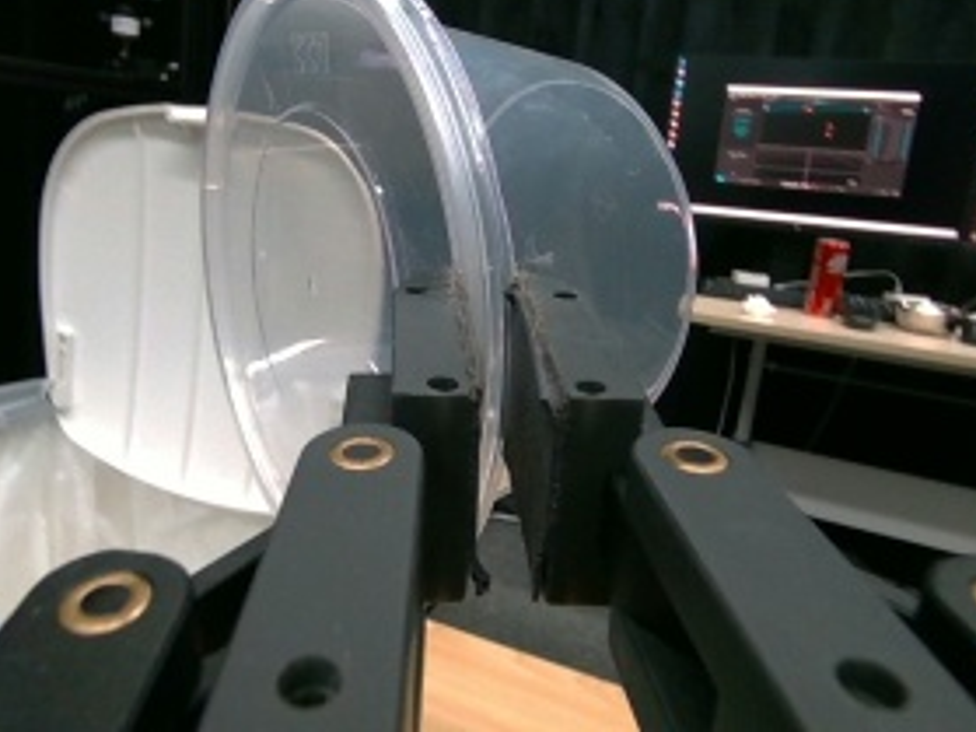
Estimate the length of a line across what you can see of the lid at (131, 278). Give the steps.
Real size ≈ 15.7 cm
Edge pixels: (101, 112), (169, 488)
Size in pixels = √((169 − 101)² + (488 − 112)²) = 382 px
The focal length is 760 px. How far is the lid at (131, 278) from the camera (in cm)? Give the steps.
Depth = focal length × real size / size in pixels = 760 × 15.7 / 382 = 31.2 cm
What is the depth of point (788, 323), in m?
1.348
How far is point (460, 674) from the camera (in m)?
0.539
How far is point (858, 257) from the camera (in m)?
1.688
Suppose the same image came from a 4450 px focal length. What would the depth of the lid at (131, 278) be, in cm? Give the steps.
Depth = focal length × real size / size in pixels = 4450 × 15.7 / 382 = 182.9 cm
